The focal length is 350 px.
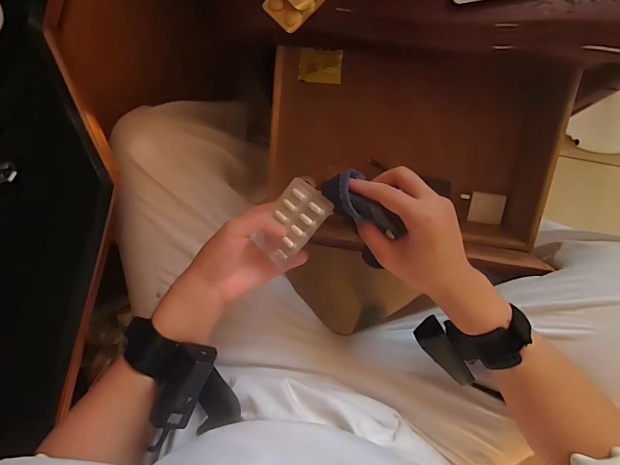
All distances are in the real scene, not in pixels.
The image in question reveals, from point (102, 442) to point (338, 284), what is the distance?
0.56m

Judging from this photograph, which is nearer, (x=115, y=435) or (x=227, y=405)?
(x=115, y=435)

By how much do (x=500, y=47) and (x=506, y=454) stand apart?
488 millimetres

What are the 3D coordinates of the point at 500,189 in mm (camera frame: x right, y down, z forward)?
(297, -68, 535)

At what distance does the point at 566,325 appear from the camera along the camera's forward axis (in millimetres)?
364

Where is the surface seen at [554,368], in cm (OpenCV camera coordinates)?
(23.1, 12.7, 33.5)

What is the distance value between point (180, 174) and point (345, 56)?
0.32 meters

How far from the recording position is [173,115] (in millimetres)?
426

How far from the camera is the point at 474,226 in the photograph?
554mm

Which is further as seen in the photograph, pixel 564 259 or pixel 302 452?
pixel 564 259

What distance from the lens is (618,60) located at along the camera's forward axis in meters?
0.37

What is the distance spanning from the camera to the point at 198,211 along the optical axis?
41.9 centimetres

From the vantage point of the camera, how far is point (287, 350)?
0.44 m

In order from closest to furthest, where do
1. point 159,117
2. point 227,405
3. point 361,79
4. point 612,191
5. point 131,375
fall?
point 131,375, point 227,405, point 159,117, point 361,79, point 612,191

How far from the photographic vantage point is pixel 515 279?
427 mm

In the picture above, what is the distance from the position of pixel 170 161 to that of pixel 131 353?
0.693 ft

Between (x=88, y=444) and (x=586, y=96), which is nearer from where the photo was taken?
(x=88, y=444)

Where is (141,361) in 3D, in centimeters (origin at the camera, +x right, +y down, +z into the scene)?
(-15.1, 11.4, 31.6)

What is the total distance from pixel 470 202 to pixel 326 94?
0.951ft

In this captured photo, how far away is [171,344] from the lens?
315mm

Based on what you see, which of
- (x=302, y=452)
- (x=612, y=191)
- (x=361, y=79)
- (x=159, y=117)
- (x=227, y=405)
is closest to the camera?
(x=302, y=452)

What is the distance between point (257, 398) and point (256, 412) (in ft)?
0.04

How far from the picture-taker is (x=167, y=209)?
1.328 feet
